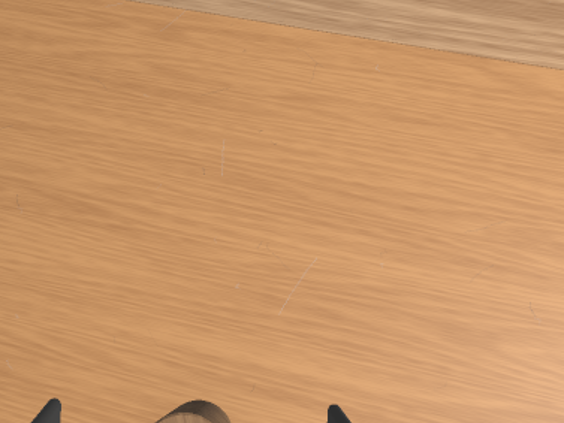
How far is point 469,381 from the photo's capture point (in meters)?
0.221

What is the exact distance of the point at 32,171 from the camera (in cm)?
23.2

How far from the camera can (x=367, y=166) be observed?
0.803 feet

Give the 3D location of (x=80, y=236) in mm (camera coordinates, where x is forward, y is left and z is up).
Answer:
(225, 91, -11)

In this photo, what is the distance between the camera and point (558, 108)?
259 millimetres

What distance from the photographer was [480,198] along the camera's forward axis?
0.801 ft

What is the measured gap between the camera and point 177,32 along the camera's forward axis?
0.258 meters

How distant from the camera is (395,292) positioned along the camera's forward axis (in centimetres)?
22.9

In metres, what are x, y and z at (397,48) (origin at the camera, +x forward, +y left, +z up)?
(0.263, -0.053, 0.077)

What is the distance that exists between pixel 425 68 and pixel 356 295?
0.114 meters

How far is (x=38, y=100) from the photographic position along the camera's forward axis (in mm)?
243

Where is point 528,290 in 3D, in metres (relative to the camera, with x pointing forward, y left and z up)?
(0.234, -0.102, -0.034)

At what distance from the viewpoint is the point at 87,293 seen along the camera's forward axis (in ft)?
0.715
